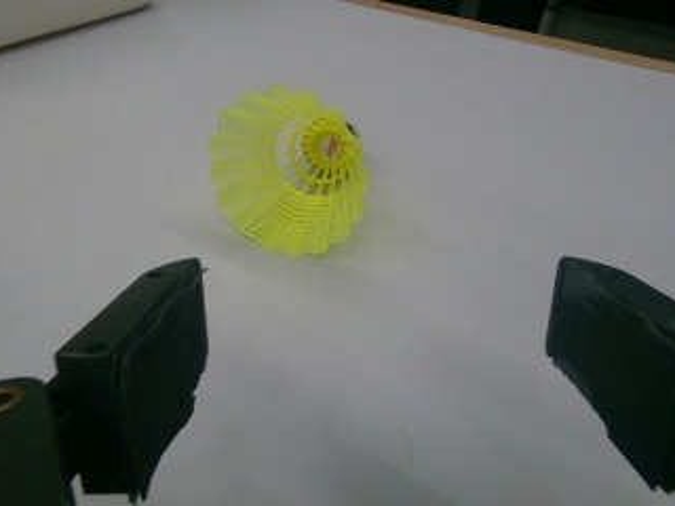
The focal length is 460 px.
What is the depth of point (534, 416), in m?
0.142
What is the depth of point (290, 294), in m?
0.174
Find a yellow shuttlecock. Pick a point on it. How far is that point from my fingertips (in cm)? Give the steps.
Where the fingertips would meet: pixel (373, 279), depth: about 11.2 cm
Yellow shuttlecock: pixel (290, 173), depth: about 21.4 cm
Ahead = object depth - fingertip depth = 21.4 - 11.2 = 10.2 cm
Right of the fingertips: about -3.1 cm
Down from the fingertips: about -4.3 cm
Straight-line distance = sqrt(ahead^2 + right^2 + down^2) = sqrt(10.2^2 + (-3.1)^2 + (-4.3)^2) = 11.5 cm
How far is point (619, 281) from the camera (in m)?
0.081
